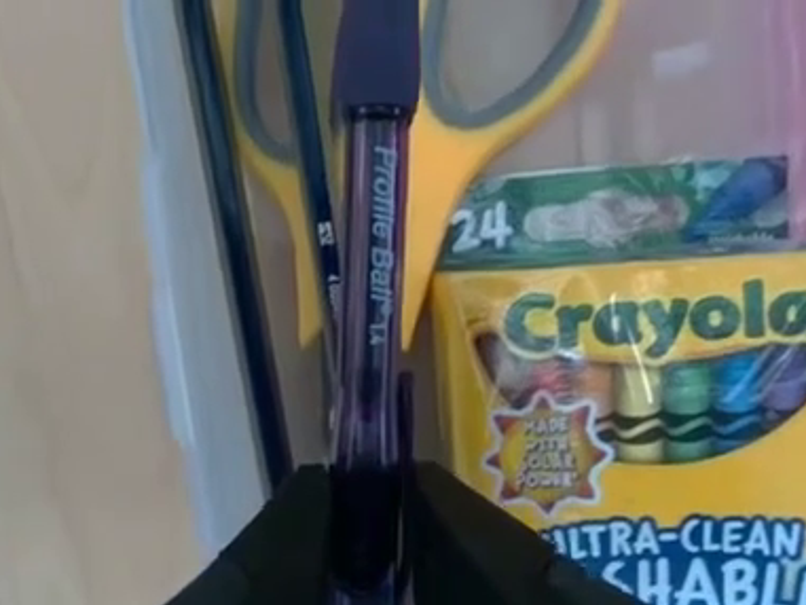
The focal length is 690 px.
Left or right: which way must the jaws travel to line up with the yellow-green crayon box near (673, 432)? right
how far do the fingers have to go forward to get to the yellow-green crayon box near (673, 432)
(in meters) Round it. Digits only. 0.01
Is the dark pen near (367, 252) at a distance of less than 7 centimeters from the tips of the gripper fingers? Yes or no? yes
